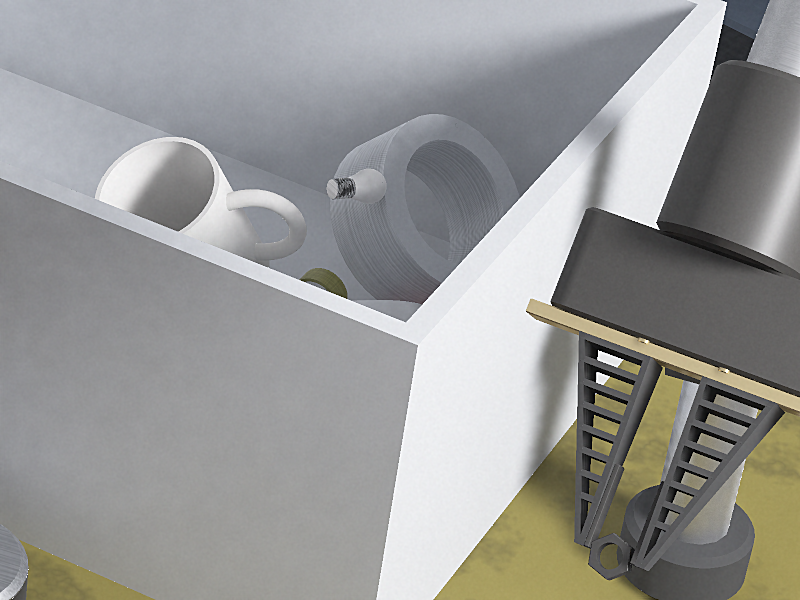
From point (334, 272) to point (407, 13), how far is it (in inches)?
6.38

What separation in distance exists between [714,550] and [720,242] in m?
0.478

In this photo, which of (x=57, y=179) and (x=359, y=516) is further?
(x=57, y=179)

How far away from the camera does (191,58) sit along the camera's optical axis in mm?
1941

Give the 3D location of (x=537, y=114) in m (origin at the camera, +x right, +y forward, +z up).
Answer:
(0.081, 1.843, 0.110)

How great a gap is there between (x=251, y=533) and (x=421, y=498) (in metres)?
0.088

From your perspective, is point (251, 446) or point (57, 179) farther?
point (57, 179)

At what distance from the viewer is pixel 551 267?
162.5 centimetres

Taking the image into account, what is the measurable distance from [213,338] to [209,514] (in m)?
0.108

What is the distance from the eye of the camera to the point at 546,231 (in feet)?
5.220

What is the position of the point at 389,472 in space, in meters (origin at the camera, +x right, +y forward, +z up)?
(-0.005, 1.505, -0.083)

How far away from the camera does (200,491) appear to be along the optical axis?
1.569 meters

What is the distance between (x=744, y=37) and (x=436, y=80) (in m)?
1.677

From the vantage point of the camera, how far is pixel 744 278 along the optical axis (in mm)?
1220

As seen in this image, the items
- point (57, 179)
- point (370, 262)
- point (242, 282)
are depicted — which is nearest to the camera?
point (242, 282)

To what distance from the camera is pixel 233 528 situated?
5.154 feet

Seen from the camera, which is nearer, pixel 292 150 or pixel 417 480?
pixel 417 480

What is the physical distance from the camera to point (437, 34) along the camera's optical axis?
184.8 cm

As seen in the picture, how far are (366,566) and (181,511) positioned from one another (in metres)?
0.105

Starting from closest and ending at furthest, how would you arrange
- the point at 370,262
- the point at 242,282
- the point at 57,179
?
the point at 242,282 < the point at 370,262 < the point at 57,179

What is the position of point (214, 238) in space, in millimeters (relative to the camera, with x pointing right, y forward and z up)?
(-104, 1748, 35)

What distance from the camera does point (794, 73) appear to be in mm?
1220

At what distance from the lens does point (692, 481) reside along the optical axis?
1638mm
